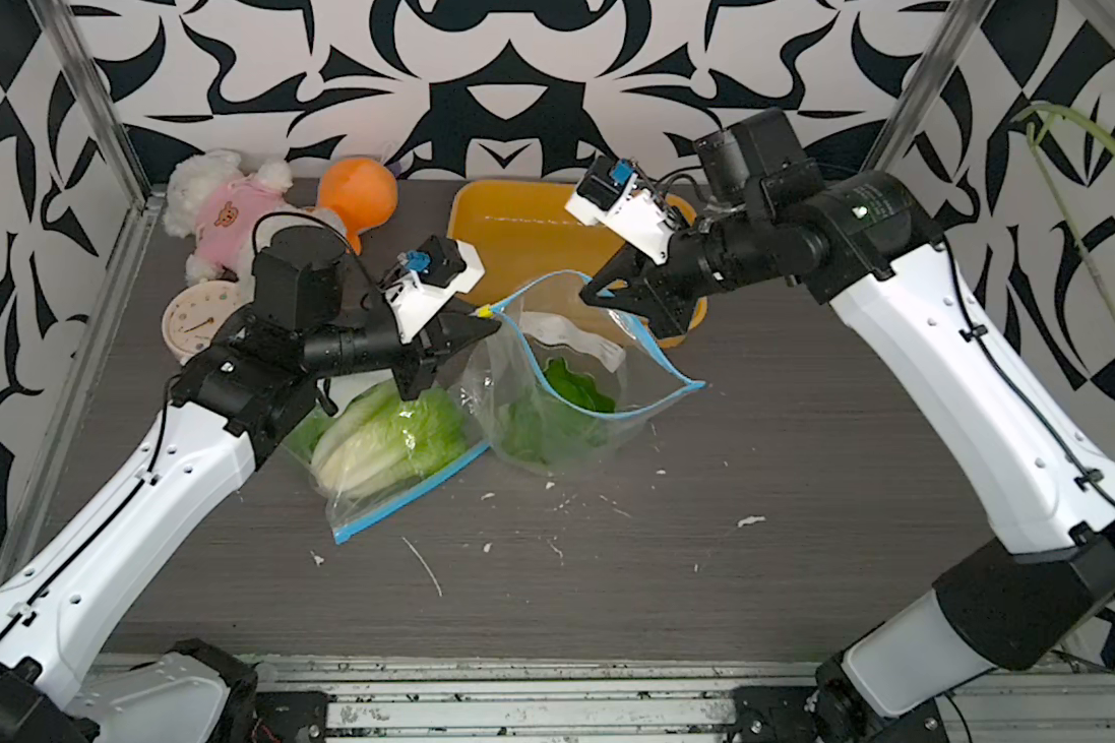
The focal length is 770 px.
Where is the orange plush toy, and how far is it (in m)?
(361, 191), 1.122 m
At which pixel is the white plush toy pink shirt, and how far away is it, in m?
(218, 202), 1.086 m
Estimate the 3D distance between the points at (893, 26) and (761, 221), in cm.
70.6
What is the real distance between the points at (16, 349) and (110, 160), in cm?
34.6
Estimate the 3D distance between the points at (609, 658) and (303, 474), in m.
0.38
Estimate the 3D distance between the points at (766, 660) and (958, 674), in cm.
29.3
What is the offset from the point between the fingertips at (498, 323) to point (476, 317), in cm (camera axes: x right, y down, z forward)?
-2.0, -0.7, -2.7
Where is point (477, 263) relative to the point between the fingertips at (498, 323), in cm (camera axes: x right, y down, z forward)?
-2.0, -5.4, -8.9
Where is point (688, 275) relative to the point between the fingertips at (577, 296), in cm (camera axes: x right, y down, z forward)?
7.4, -2.0, -9.7
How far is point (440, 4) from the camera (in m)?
1.04
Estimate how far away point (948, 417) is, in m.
0.46
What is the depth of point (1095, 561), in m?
0.41
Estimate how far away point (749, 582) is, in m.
0.85
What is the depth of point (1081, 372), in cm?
85.2
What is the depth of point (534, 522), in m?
0.88
